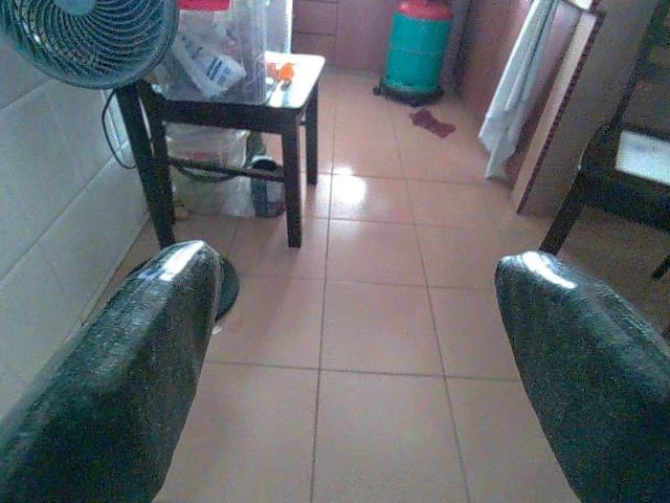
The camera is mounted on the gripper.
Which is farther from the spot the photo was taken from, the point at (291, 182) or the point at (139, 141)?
the point at (291, 182)
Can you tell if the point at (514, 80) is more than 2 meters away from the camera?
no
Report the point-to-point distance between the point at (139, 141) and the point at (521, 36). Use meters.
around 1.113 meters
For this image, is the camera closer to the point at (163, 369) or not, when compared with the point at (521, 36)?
yes
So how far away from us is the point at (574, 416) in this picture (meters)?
around 0.072 meters
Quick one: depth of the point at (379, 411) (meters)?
around 0.859 meters
